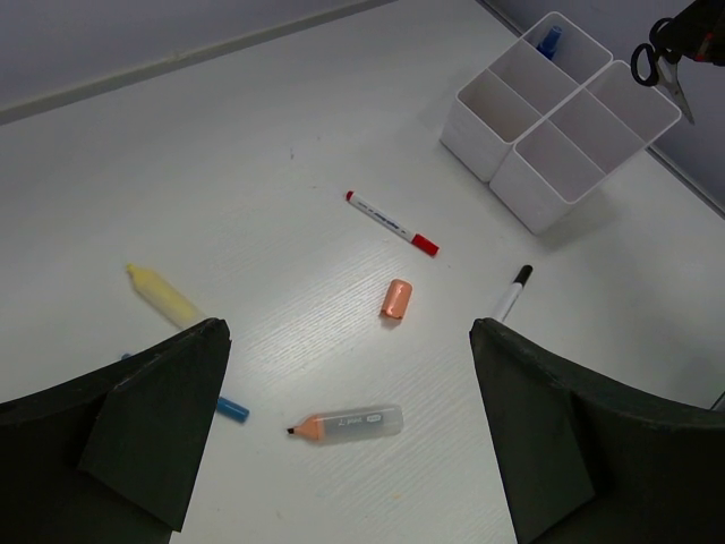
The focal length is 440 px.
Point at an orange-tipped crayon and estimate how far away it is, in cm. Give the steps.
Pixel: (346, 424)
Edge pixels: (288, 433), (403, 419)
Apparent size = √((403 − 288)² + (433 − 419)²) = 116 px
Actual size ≈ 10.3 cm
Depth = focal length × actual size ÷ apparent size = 440 × 10.3 ÷ 116 = 39.1 cm
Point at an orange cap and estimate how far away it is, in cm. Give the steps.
Pixel: (397, 299)
Edge pixels: (390, 319), (402, 281)
Apparent size = √((402 − 390)² + (319 − 281)²) = 40 px
Actual size ≈ 4.2 cm
Depth = focal length × actual size ÷ apparent size = 440 × 4.2 ÷ 40 = 46.2 cm
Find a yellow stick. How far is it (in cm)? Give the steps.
Pixel: (164, 295)
Edge pixels: (153, 307), (171, 285)
Apparent size = √((171 − 153)² + (307 − 285)²) = 28 px
Actual size ≈ 2.6 cm
Depth = focal length × actual size ÷ apparent size = 440 × 2.6 ÷ 28 = 40.9 cm
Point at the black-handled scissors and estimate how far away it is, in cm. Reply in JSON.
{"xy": [660, 62], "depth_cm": 42.3}
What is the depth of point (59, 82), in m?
0.53
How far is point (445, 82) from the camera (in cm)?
63.5
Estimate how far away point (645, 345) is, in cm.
48.9
